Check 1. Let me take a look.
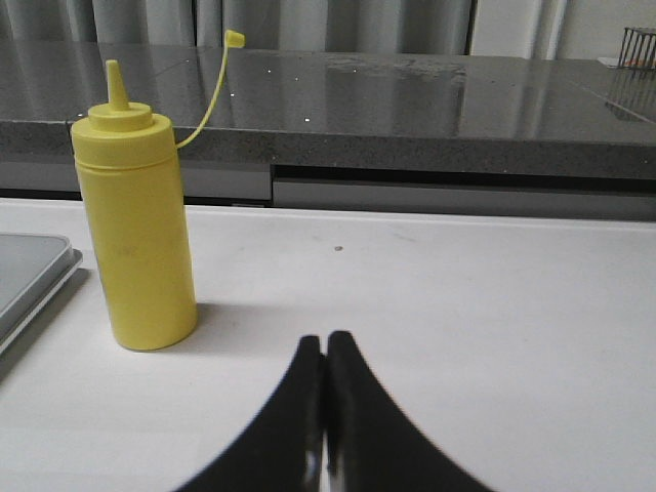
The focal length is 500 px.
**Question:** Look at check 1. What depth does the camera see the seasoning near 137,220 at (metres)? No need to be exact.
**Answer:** 0.32

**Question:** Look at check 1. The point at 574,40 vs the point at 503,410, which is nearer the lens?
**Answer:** point at 503,410

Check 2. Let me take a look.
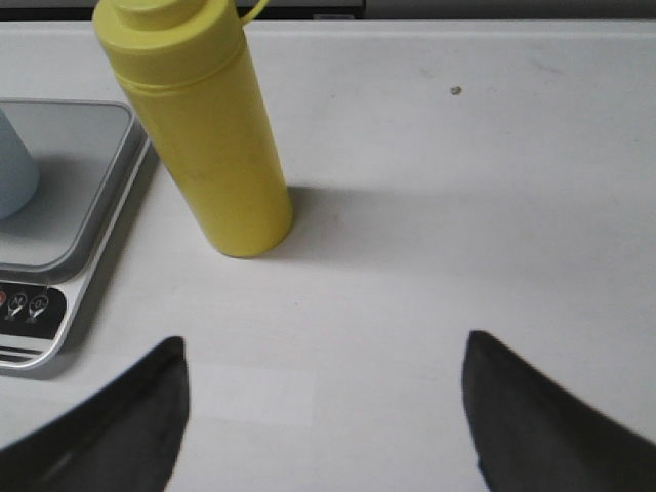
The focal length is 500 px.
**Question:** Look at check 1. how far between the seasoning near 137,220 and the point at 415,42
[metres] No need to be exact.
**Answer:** 0.95

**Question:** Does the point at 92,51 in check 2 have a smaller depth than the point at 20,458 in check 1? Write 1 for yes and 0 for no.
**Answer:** 0

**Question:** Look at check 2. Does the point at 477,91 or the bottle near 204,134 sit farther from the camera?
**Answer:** point at 477,91

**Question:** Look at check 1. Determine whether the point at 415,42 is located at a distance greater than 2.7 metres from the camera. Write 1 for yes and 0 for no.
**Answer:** 0

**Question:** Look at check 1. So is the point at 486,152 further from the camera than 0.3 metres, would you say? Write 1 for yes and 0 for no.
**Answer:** 1

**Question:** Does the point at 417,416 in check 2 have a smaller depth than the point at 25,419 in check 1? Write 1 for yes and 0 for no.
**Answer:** 1

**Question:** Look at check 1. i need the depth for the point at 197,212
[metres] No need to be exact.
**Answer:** 0.59

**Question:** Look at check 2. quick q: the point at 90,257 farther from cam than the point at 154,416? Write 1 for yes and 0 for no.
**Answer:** 1

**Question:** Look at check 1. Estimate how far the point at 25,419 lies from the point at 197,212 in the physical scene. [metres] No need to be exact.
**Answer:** 0.31

